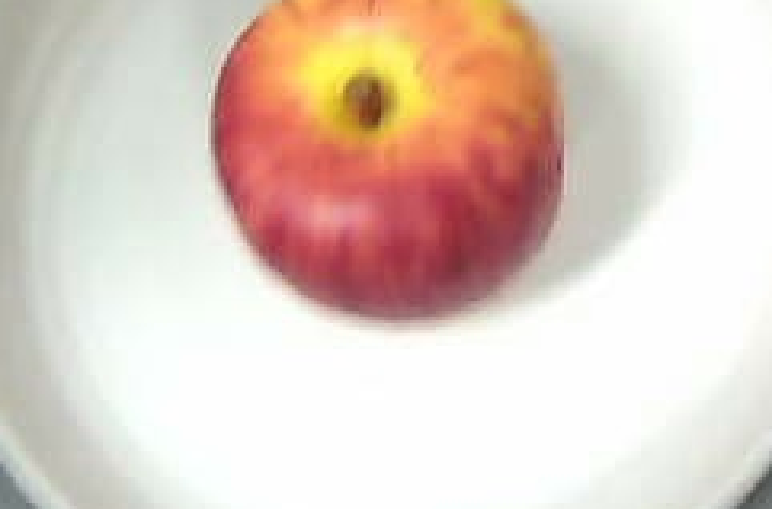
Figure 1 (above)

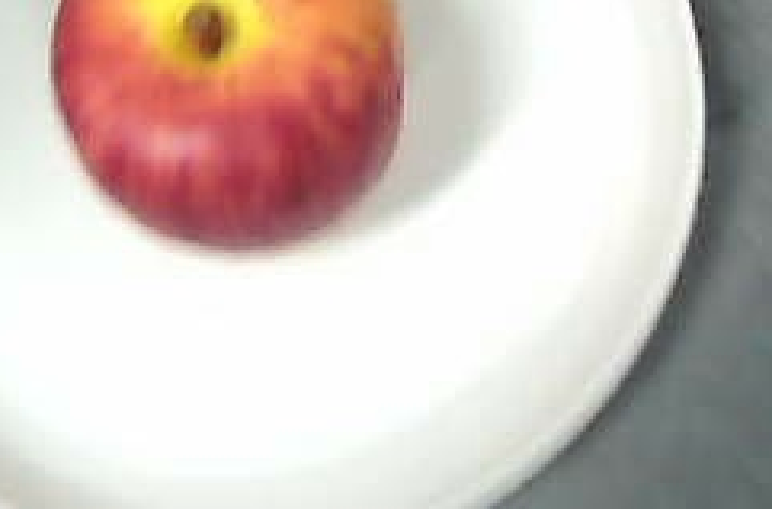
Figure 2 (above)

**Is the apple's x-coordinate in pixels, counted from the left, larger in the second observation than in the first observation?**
no

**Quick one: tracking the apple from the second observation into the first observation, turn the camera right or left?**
right

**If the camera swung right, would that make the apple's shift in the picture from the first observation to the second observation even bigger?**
yes

